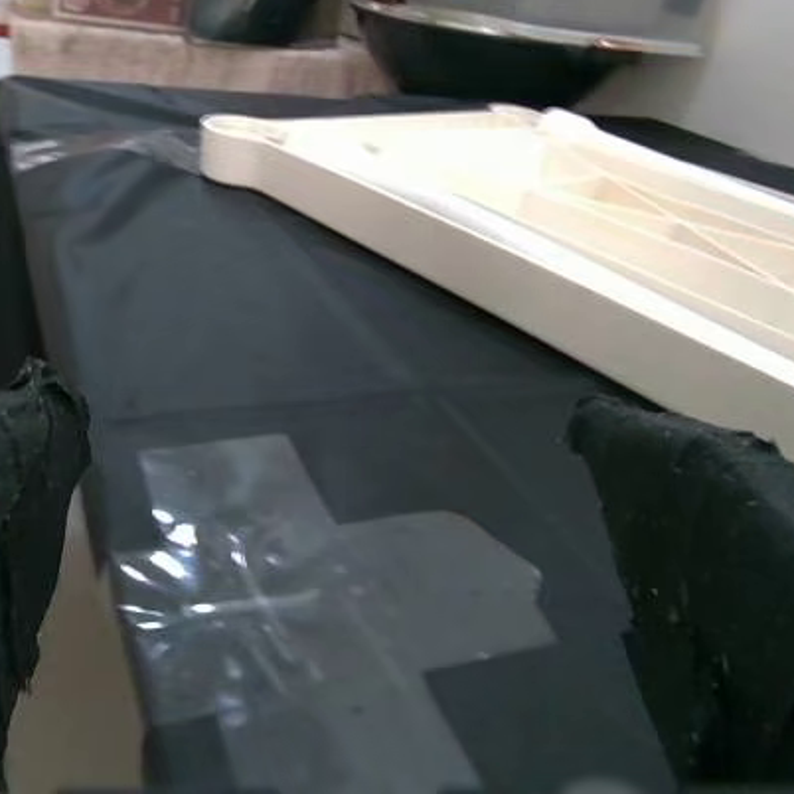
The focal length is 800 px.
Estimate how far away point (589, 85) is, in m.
0.907
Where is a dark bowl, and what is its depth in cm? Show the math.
Pixel: (421, 44)
Edges: (365, 40), (596, 83)
Span in pixels = √((596 - 365)² + (83 - 40)²) = 235 px
Actual span ≈ 27.1 cm
Distance = focal length × actual span / span in pixels = 800 × 27.1 / 235 = 92.3 cm
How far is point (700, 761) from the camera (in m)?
0.076
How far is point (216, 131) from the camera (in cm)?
51.8
